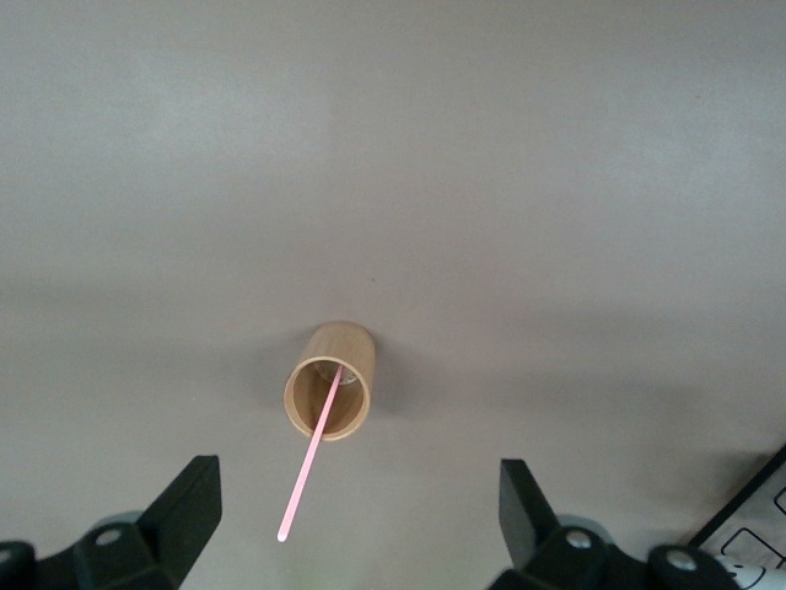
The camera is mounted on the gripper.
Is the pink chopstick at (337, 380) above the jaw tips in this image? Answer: yes
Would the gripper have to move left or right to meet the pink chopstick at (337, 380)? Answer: left
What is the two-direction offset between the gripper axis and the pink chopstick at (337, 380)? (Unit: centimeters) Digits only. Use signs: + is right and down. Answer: (-4.5, 5.9)
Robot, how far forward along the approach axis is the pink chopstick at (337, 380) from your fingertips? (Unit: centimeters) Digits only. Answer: 30.7
